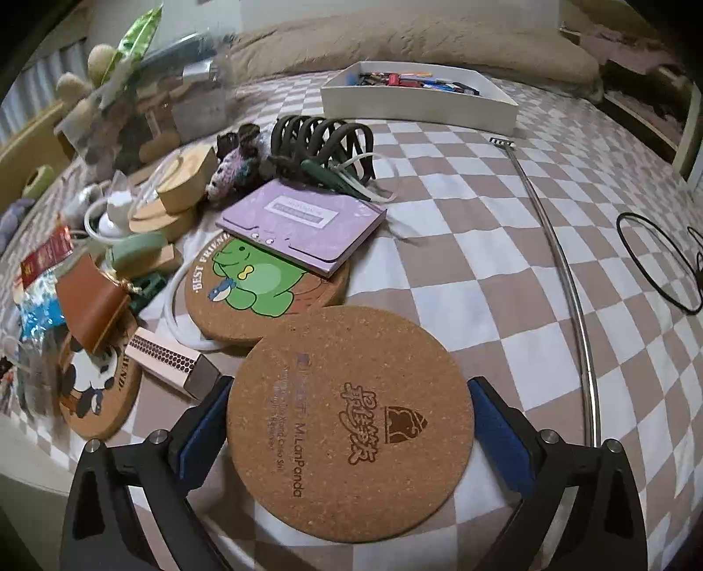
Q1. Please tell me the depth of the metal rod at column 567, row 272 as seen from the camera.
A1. Around 12.8 cm.

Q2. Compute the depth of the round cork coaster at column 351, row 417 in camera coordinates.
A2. Around 8.8 cm.

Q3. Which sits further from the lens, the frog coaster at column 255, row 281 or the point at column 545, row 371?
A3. The frog coaster at column 255, row 281.

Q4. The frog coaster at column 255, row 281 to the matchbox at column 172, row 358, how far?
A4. Around 5.8 cm.

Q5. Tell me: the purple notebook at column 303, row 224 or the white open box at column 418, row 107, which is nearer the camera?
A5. The purple notebook.

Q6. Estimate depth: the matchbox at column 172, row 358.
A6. Around 10.3 cm.

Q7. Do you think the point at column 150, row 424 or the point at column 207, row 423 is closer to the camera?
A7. The point at column 207, row 423.

